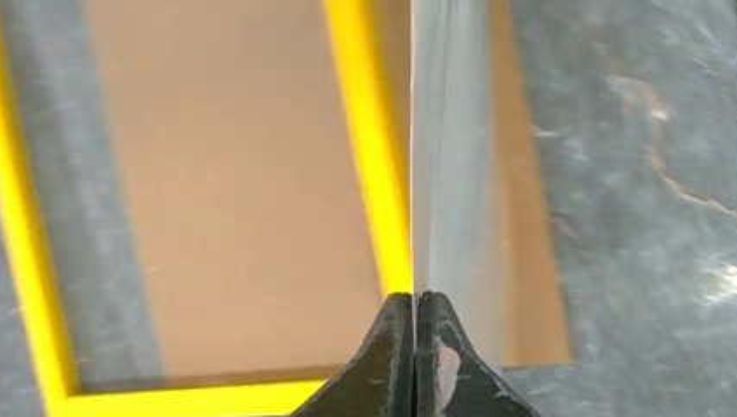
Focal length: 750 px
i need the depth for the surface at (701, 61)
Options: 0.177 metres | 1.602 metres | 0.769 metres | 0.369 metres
0.369 metres
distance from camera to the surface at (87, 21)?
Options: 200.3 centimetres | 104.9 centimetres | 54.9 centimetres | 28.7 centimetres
54.9 centimetres
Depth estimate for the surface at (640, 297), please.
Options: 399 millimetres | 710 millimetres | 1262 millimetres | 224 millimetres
399 millimetres
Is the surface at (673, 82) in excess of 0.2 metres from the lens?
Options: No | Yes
Yes
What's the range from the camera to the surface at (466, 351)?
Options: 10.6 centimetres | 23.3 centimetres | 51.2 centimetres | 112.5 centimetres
10.6 centimetres
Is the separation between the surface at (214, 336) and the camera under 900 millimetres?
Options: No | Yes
Yes
